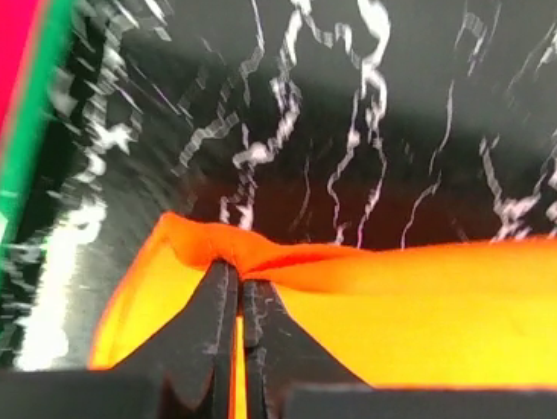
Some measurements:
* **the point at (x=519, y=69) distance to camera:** 362 mm
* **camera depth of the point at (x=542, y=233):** 372 mm
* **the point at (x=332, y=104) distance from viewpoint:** 348 mm
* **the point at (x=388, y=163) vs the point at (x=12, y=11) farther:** the point at (x=388, y=163)
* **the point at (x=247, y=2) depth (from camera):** 337 mm
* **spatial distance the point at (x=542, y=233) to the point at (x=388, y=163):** 107 mm
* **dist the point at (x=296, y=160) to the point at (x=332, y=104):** 39 mm
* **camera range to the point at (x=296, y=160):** 347 mm
